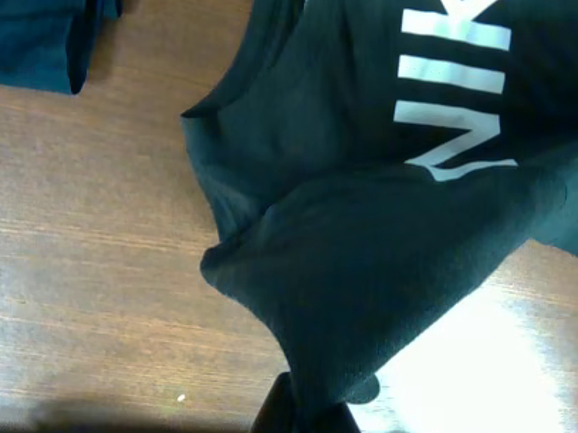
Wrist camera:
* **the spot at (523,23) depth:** 12.4in.
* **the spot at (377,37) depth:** 11.9in.
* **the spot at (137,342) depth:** 12.5in.
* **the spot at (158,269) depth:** 12.3in.
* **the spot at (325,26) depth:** 11.7in.
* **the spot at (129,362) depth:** 12.6in.
